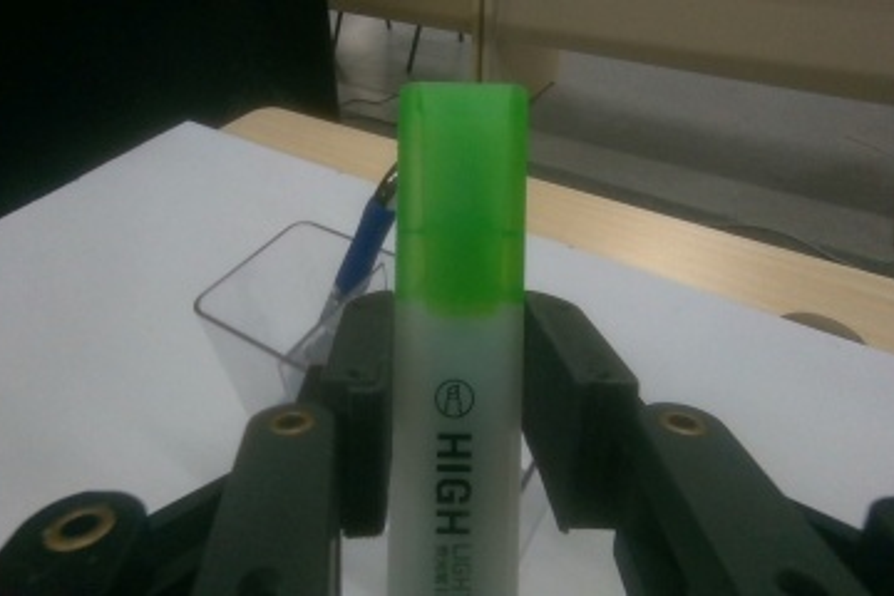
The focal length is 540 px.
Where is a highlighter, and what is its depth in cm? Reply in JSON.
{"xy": [463, 117], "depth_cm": 8.1}
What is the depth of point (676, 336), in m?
0.301
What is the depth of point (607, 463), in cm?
7.1
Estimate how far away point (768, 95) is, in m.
1.966
